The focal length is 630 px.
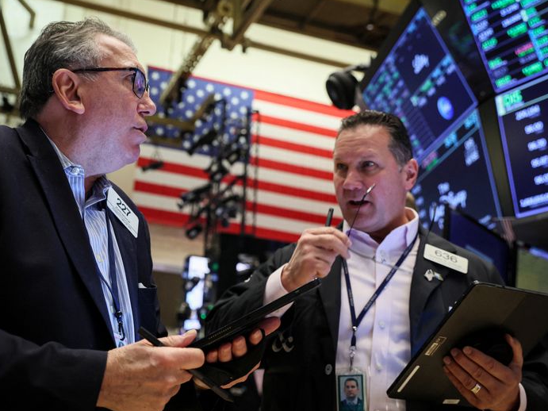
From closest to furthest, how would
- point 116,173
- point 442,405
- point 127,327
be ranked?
point 127,327 < point 442,405 < point 116,173

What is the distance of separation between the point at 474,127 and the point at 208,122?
869cm

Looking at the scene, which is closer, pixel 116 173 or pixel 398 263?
pixel 398 263

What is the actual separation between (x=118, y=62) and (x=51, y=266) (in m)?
0.80

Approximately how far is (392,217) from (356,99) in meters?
3.57

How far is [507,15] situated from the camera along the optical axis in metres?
3.87

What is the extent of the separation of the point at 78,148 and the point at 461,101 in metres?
3.24

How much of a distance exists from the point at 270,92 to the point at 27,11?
4.76 meters

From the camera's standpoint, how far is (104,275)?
1.78m

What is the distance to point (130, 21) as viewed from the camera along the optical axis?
11.8 meters

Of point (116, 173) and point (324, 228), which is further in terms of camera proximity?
point (116, 173)

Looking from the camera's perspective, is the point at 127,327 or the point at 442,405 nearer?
the point at 127,327

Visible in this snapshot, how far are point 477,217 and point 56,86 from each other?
10.5 ft

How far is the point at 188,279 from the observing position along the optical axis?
8.36 meters

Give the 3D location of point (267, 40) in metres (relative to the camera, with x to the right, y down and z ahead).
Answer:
(-0.13, -3.31, 12.58)

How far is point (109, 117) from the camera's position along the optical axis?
1967mm

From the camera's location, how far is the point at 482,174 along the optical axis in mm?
4231

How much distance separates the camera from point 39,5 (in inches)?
458

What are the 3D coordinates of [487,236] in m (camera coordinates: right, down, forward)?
(1.20, 0.18, 3.56)

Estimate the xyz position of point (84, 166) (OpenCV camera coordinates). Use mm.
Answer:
(-590, -122, 1944)

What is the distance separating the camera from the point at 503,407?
82.7 inches

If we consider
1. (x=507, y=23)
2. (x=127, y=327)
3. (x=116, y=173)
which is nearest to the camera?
(x=127, y=327)

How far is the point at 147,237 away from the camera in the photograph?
226 centimetres
